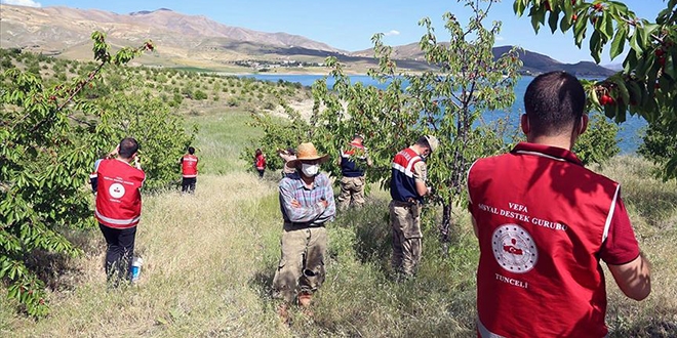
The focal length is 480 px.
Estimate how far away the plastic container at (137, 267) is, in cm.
578.9
